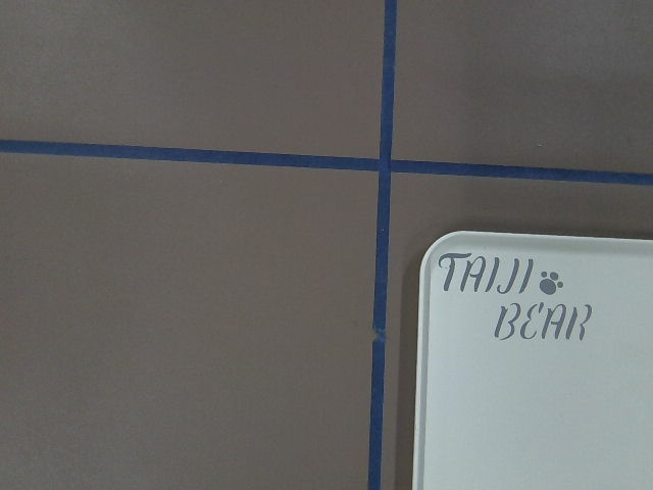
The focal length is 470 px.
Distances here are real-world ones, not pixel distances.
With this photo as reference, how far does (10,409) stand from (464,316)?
1.176 feet

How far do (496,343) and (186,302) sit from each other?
0.815 ft

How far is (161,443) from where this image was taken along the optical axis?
0.366 meters

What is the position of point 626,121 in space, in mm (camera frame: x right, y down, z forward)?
(251, -105, 396)

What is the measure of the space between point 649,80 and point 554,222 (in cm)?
14.8

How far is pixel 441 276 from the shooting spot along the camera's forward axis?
0.381m

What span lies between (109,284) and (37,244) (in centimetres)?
6.3

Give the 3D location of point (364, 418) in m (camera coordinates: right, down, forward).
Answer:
(0.030, 0.135, 0.376)

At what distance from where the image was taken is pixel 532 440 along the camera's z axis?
0.380 meters

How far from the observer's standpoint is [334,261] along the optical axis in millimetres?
378

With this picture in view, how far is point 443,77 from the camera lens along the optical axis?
1.271 ft

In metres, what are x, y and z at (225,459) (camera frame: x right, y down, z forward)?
(-0.078, 0.165, 0.368)

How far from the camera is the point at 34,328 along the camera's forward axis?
36.2cm

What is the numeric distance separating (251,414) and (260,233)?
14.2 cm

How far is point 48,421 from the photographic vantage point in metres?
0.361

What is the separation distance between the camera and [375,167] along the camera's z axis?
0.382 metres

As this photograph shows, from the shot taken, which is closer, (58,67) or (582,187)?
(58,67)

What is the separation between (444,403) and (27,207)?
35.9cm

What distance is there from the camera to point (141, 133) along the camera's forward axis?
371 millimetres
